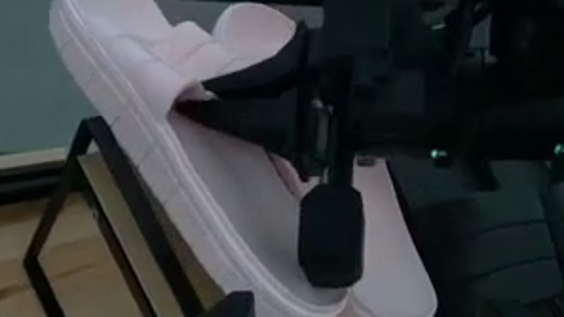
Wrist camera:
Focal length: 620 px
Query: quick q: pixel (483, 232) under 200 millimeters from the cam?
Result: No.
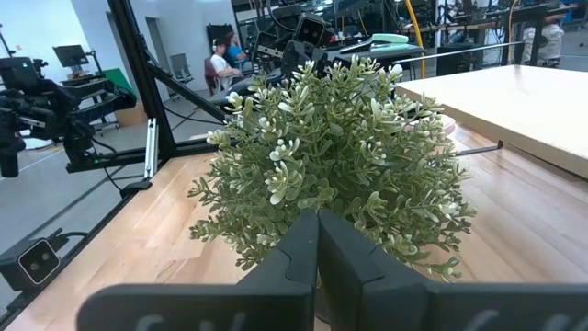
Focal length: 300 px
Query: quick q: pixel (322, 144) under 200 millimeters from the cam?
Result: Yes.
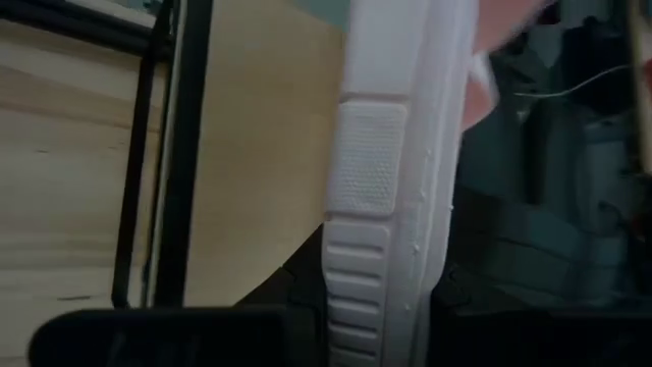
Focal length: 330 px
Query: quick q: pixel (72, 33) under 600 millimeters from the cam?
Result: Yes.
